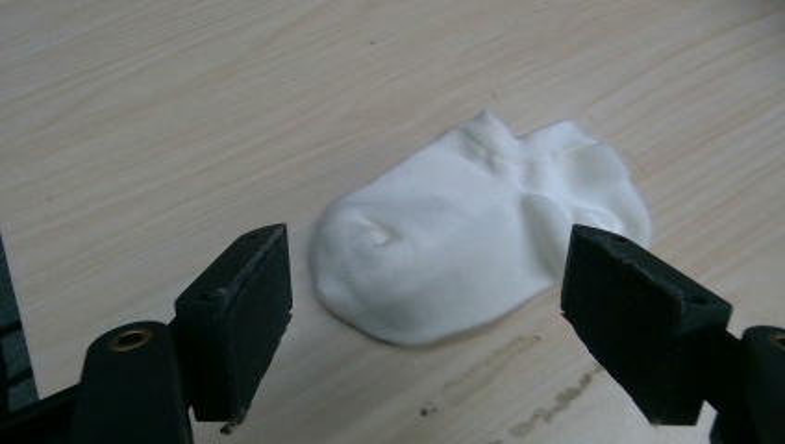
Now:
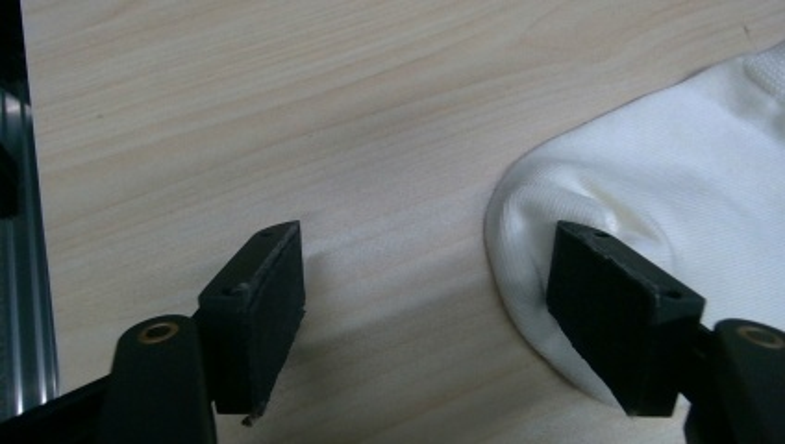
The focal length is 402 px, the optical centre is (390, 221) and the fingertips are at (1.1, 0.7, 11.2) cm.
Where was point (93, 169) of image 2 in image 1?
[47, 236]
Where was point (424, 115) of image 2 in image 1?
[285, 172]
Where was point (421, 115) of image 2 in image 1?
[282, 173]
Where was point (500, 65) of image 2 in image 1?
[336, 133]
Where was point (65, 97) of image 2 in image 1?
[20, 186]
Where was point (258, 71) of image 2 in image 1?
[165, 154]
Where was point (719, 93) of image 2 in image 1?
[457, 146]
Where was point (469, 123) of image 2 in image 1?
[315, 174]
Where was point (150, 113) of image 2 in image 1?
[88, 192]
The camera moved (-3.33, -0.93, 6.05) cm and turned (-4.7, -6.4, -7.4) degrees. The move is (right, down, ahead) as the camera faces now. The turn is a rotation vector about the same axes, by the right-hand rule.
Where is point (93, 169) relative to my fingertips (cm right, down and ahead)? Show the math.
Same point in image 1: (47, 236)
Lens distortion: small, but the point shifts too little to triangulate reliably
Depth: about 11.8 cm
Right of the camera = (x - centre x) * depth / focal length = (93 - 390) * 11.8 / 402 = -8.7 cm
Down from the camera = (y - centre y) * depth / focal length = (169 - 221) * 11.8 / 402 = -1.5 cm
Offset = (right, down, depth) - fingertips = (-8.7, -1.5, 11.8) - (1.1, 0.7, 11.2) = (-9.8, -2.2, 0.6) cm
If I closed now, would that point be between the fingertips? no
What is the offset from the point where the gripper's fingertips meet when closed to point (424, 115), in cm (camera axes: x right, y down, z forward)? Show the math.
Same point in image 1: (285, 172)
Lens distortion: small
Corrected for the turn = (285, 172) rotated by (4.7, 6.4, 7.4) degrees = (340, 129)
Shift in x = 340 - 424 = -84 px
Pixels from centre = 340 - 390 = -50 px
Depth = (focal length * move right - pixels from centre * move ahead) / shift = (402 * (-3.33) - (-50) * 6.05) / (-84) = (-1338.66 - (-302.5)) / (-84) = -1036.16 / (-84) = 12.3 cm
Right of the camera = (x - centre x) * depth / focal length = (424 - 390) * 12.3 / 402 = 1.0 cm
Down from the camera = (y - centre y) * depth / focal length = (115 - 221) * 12.3 / 402 = -3.2 cm
Offset = (right, down, depth) - fingertips = (1.0, -3.2, 12.3) - (1.1, 0.7, 11.2) = (-0.1, -3.9, 1.1) cm
If I closed now, would that point be between the fingertips? no
